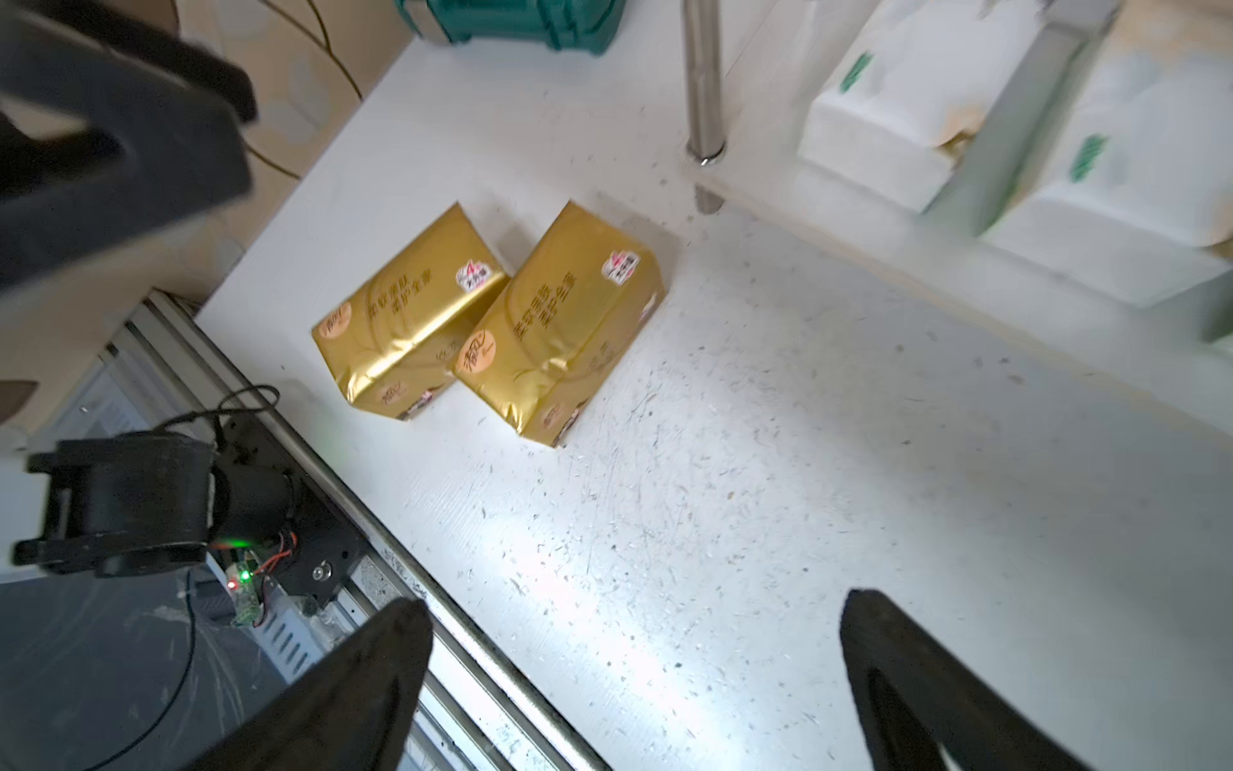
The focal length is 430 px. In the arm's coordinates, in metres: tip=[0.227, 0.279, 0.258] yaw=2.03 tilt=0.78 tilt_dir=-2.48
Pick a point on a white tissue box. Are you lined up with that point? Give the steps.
White tissue box: at (1119, 210)
Spot straight below the gripper: (688, 549)
Offset right in the image ≈ 0.225 m
Offset up in the image ≈ 0.159 m
Image right, in the arm's axes = (cos(yaw), sin(yaw)) = (cos(2.03), sin(2.03)) = (-0.443, 0.896)
Image up, in the arm's axes = (-sin(yaw), cos(yaw)) = (-0.896, -0.443)
Move = offset right · image right + offset up · image up = 0.225 · (-0.443, 0.896) + 0.159 · (-0.896, -0.443) = (-0.242, 0.131) m
Goal = tip + move = (0.227, 0.279) + (-0.242, 0.131) = (-0.015, 0.410) m
Length of the move = √((-0.242)² + 0.131²) = 0.275 m
Lined up (within 0.02 m)? 0.275 ≥ 0.02, so no
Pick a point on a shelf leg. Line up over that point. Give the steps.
Shelf leg: at (704, 33)
Spot straight below the gripper: (688, 549)
Offset right in the image ≈ 0.027 m
Offset up in the image ≈ 0.258 m
Image right, in the arm's axes = (cos(yaw), sin(yaw)) = (cos(2.03), sin(2.03)) = (-0.443, 0.896)
Image up, in the arm's axes = (-sin(yaw), cos(yaw)) = (-0.896, -0.443)
Move = offset right · image right + offset up · image up = 0.027 · (-0.443, 0.896) + 0.258 · (-0.896, -0.443) = (-0.243, -0.090) m
Goal = tip + move = (0.227, 0.279) + (-0.243, -0.090) = (-0.016, 0.189) m
Length of the move = √((-0.243)² + (-0.090)²) = 0.259 m
Lined up before the move (within 0.02 m)? 0.259 ≥ 0.02, so no
